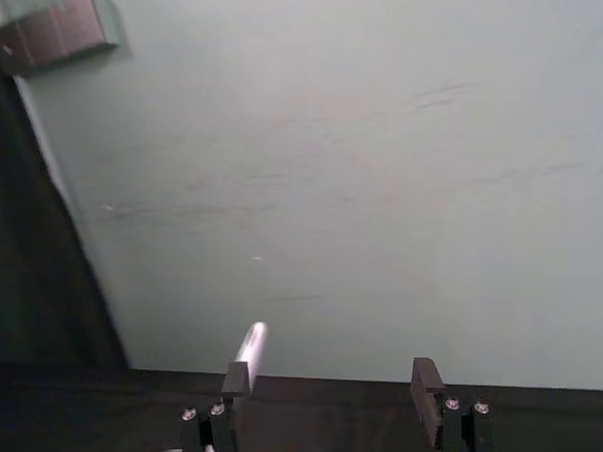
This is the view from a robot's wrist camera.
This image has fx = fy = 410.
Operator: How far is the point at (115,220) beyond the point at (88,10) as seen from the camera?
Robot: ~18.7 cm
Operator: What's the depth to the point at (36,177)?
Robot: ~84.4 cm
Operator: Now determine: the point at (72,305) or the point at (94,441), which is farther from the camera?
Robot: The point at (72,305)
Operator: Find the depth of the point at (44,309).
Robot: ~89.5 cm
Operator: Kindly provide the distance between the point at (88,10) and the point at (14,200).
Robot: ~41.3 cm
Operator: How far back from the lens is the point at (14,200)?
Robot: ~83.6 cm
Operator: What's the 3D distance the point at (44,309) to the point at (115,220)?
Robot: ~25.4 cm
